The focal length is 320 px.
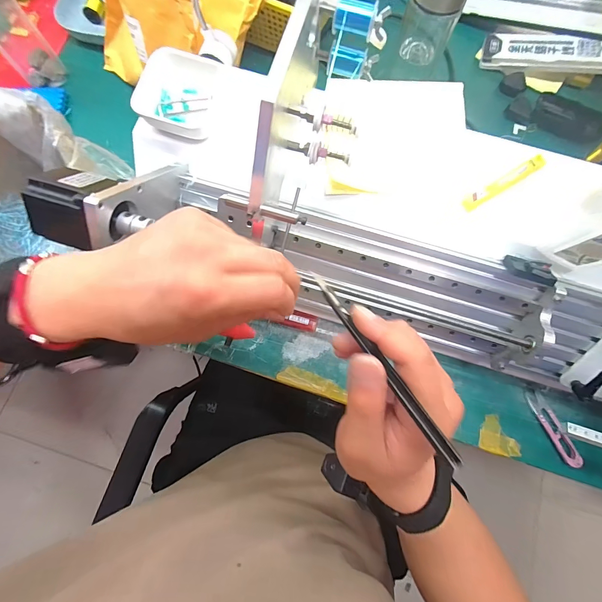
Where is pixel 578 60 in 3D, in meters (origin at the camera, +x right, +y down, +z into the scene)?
(0.440, -0.384, 0.487)

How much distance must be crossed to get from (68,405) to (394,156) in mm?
1277

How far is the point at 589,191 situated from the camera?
294mm

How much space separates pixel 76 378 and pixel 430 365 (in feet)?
4.13

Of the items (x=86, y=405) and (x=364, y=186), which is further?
(x=86, y=405)

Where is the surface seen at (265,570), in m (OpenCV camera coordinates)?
(-0.026, 0.195, 0.242)

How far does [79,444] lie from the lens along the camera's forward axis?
43.50 inches

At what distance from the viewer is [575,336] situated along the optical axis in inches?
14.25

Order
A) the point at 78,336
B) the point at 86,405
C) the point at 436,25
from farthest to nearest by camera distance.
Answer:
1. the point at 86,405
2. the point at 436,25
3. the point at 78,336

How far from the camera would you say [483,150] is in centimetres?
32.8

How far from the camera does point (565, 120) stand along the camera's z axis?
0.49 meters

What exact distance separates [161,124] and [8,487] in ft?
4.21

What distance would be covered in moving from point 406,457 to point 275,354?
0.835 ft

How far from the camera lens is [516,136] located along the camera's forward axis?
508 mm

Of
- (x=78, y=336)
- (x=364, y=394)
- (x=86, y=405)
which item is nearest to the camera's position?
(x=364, y=394)

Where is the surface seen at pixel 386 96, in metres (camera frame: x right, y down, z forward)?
(0.097, -0.234, 0.353)

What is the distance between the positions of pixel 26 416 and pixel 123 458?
35.03 inches

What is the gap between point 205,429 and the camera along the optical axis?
0.54 meters

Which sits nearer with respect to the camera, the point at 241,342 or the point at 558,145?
the point at 241,342

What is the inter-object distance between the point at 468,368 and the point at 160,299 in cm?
39.9

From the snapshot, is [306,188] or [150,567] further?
[306,188]

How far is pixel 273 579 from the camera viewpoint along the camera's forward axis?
23.6 centimetres

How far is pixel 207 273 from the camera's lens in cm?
18.6
